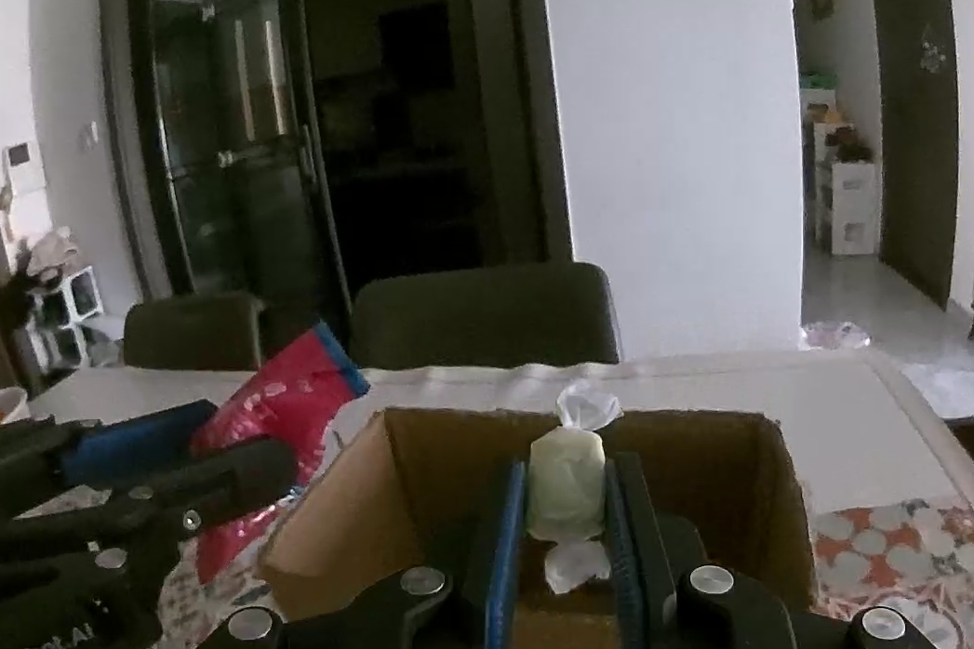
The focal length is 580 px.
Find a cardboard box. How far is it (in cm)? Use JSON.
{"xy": [413, 470], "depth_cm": 34.8}
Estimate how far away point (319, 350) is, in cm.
15.3
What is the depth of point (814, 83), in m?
3.634
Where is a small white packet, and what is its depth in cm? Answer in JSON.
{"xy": [567, 457], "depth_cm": 12.3}
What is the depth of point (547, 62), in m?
1.289
